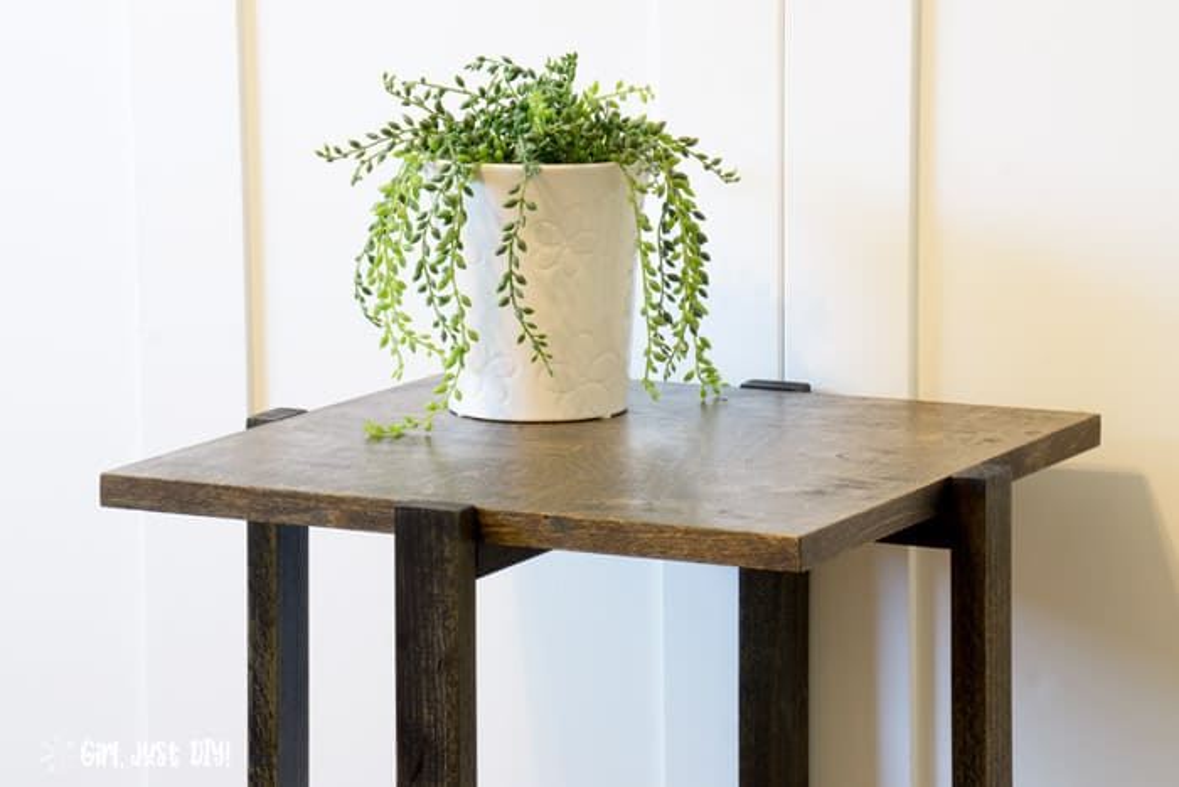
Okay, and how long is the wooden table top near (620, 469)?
Approximately 1.8 feet.
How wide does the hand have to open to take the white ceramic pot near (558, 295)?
Approximately 0.3 feet.
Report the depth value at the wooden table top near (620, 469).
Approximately 5.2 feet.
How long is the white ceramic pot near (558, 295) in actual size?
Approximately 0.5 feet.
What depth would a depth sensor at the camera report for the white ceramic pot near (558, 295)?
Approximately 5.6 feet.
